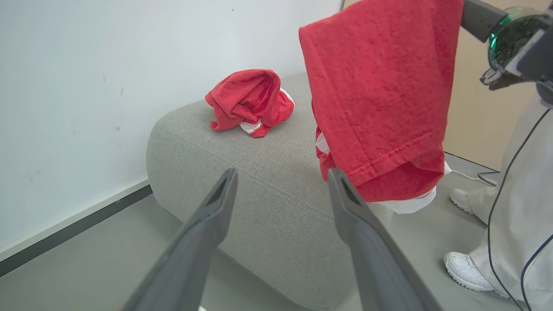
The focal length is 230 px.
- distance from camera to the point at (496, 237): 56.9 centimetres
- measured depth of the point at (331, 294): 38.7 centimetres
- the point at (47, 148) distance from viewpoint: 46.9 centimetres
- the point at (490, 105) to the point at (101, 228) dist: 175.5 centimetres
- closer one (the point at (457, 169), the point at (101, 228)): the point at (101, 228)
